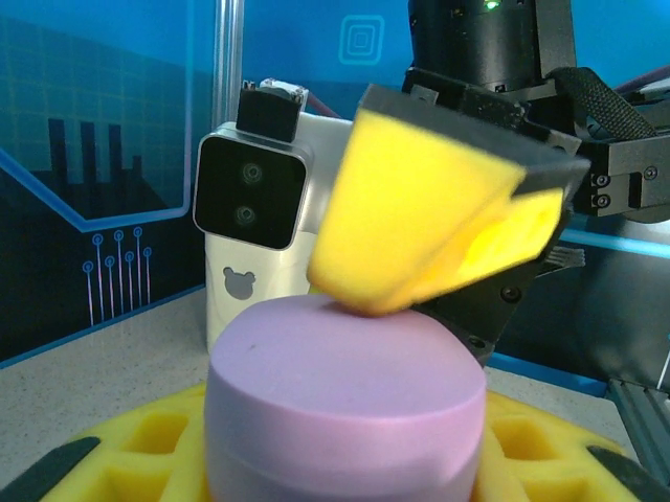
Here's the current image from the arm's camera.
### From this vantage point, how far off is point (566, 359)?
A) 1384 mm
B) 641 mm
B)

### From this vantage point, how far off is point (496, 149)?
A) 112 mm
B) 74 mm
B)

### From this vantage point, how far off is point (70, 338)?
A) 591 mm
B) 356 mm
A)

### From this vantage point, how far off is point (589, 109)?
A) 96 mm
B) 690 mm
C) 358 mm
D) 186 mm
D)

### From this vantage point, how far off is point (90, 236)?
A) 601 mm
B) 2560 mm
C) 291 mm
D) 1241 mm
A)

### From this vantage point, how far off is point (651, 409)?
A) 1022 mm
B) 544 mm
B)

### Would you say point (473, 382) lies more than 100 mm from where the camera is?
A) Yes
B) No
B)

